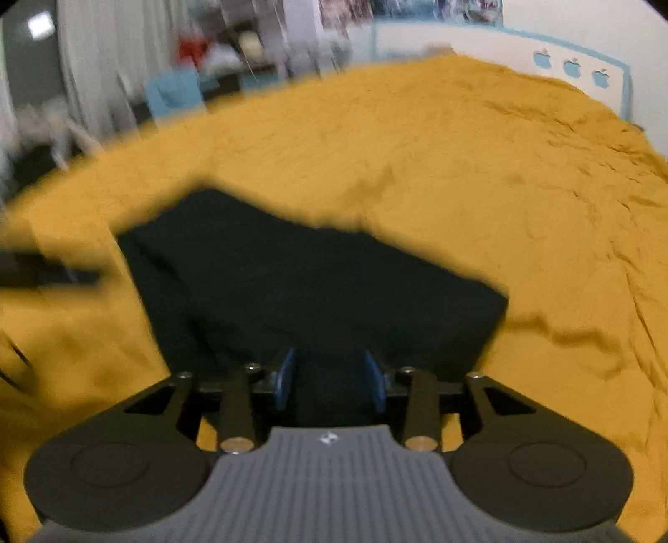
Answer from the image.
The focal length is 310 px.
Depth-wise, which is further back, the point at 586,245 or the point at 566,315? the point at 586,245
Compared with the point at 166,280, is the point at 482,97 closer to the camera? no
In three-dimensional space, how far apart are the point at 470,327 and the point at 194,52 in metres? 2.961 metres
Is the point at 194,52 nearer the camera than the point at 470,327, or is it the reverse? the point at 470,327
